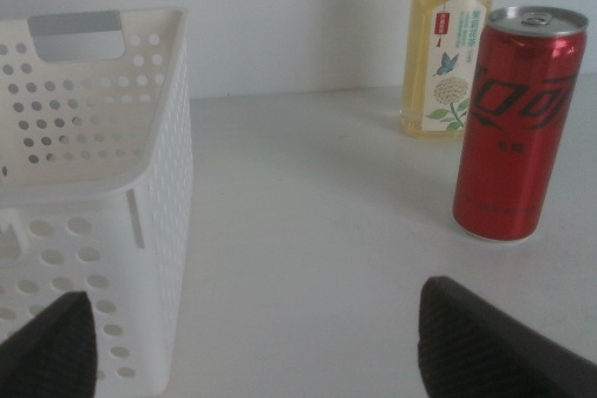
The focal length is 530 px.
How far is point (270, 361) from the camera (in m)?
0.296
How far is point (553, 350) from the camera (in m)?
0.085
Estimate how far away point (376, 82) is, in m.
0.626
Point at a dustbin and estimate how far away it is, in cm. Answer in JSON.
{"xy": [45, 175], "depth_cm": 48.1}
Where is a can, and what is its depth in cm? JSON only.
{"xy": [511, 122], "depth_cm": 31.8}
